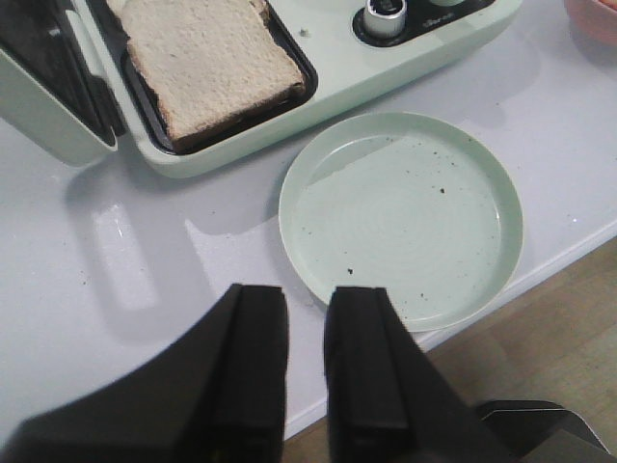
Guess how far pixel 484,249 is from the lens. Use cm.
36.1

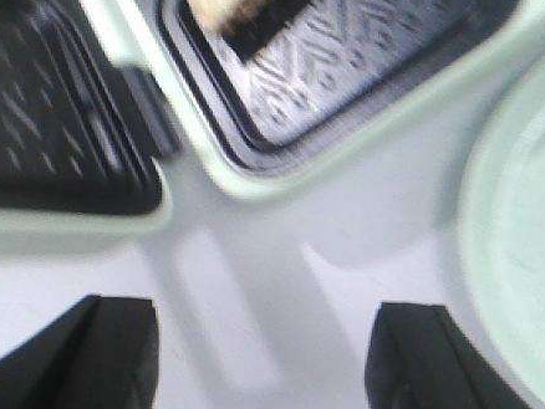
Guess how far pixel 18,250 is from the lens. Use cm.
18.1

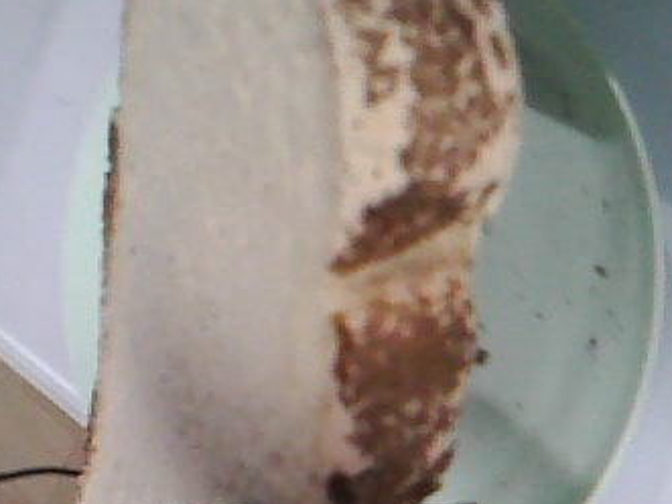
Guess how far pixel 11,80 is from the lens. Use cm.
38.3

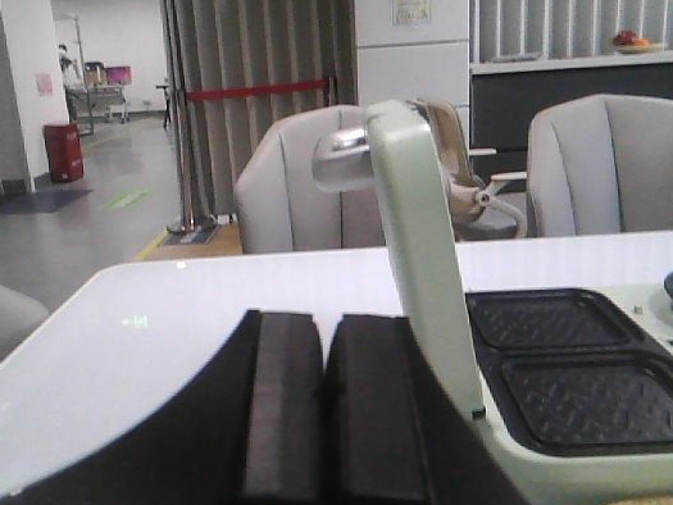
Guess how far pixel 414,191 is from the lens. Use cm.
32.2

